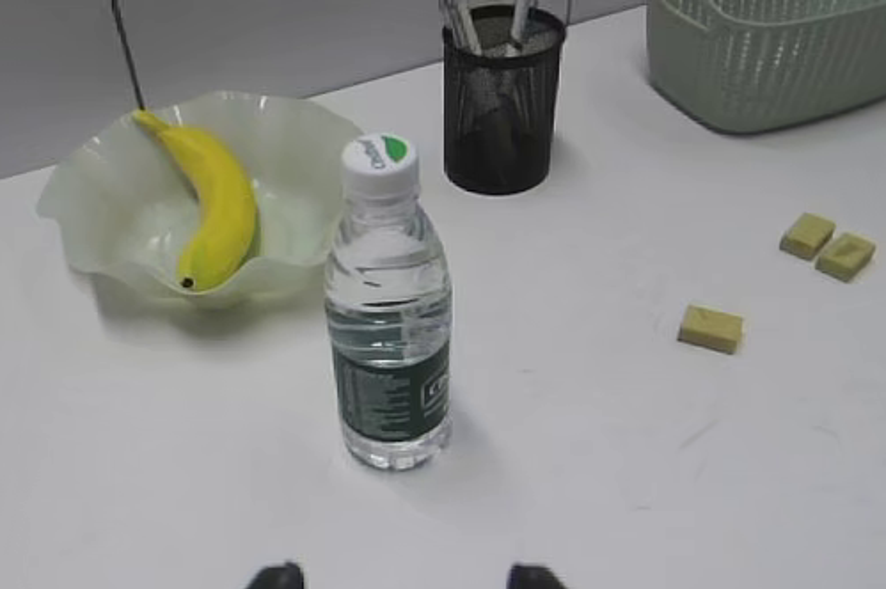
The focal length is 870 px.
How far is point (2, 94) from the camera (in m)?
0.631
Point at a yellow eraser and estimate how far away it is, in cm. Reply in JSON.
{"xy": [711, 329], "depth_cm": 49.9}
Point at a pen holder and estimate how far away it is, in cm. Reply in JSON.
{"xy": [498, 93], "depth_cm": 57.1}
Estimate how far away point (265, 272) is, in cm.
50.2
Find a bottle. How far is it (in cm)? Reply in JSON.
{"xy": [387, 274], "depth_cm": 36.8}
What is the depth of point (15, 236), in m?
0.613
